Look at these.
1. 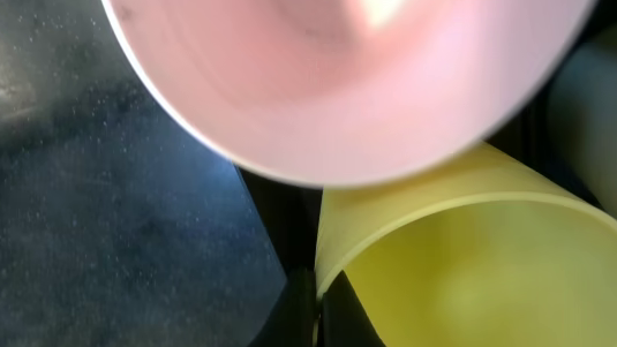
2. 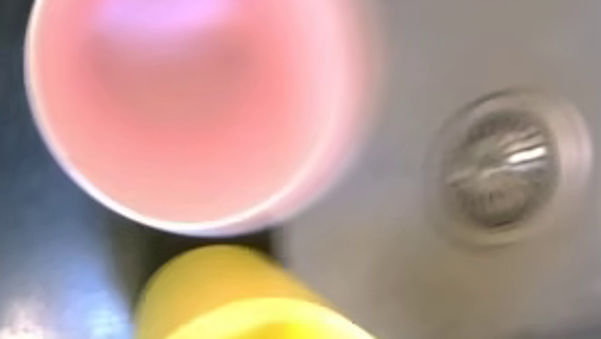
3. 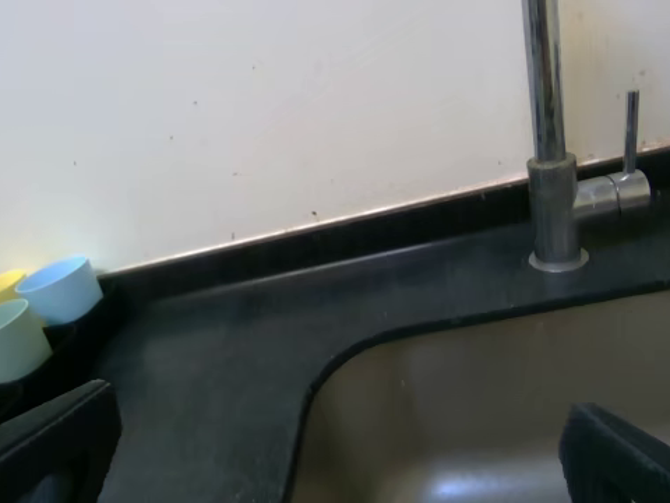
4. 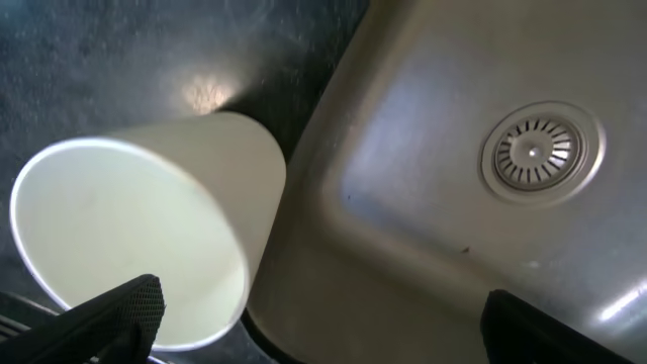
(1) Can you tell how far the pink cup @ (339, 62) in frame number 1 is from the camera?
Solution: 127 millimeters
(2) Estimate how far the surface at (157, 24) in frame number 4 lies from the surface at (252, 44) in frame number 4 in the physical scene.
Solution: 45 millimeters
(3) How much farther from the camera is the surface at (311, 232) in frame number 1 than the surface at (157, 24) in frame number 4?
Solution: 35 millimeters
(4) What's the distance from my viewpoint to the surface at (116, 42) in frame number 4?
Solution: 161 millimeters
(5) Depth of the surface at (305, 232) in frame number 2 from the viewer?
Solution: 283 millimeters
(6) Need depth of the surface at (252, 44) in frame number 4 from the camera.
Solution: 154 millimeters
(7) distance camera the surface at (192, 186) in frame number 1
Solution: 178 millimeters
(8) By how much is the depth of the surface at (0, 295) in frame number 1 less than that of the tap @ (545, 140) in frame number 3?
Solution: 147 millimeters
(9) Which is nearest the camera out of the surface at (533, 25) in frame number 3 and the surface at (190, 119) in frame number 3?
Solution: the surface at (533, 25) in frame number 3
